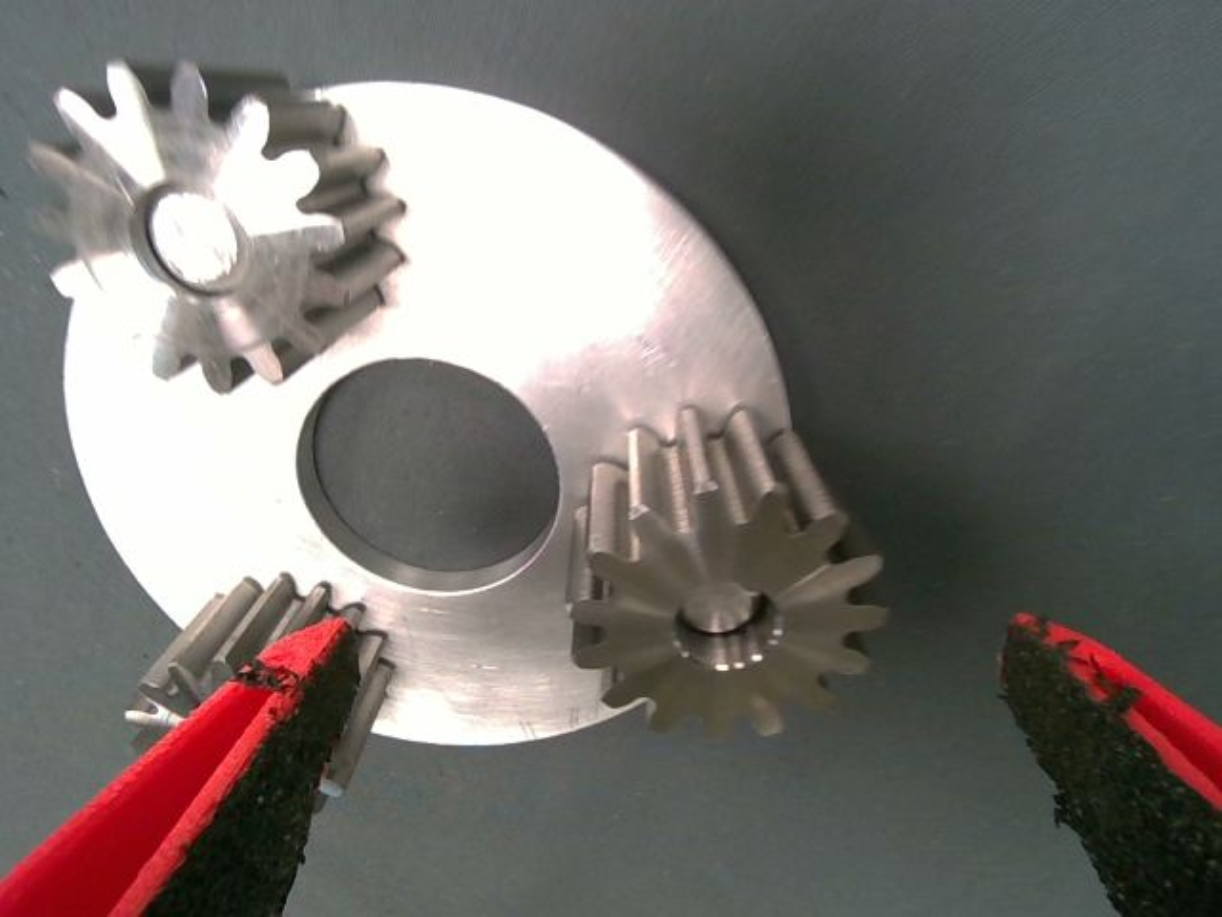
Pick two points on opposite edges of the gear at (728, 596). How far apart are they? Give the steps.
Real size ≈ 5.4 cm
Endpoints: (728, 421), (728, 730)
Apparent size = 730 - 421 = 309 px
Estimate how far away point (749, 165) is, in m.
0.123
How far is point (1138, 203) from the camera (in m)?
0.127
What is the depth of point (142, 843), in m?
0.062
